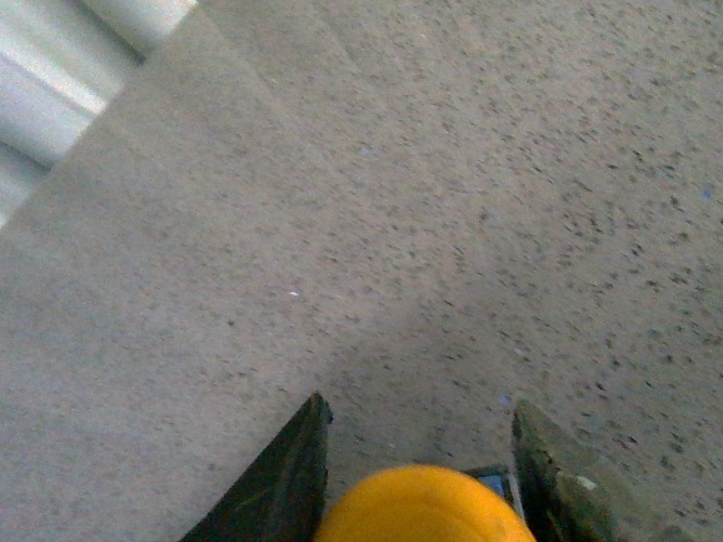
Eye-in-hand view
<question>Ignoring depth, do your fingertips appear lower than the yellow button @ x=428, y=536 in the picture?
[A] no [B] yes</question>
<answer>A</answer>
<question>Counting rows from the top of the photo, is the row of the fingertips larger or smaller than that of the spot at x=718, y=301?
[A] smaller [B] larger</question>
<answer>B</answer>
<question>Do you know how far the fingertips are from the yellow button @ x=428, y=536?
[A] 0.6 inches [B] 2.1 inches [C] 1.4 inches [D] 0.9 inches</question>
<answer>C</answer>
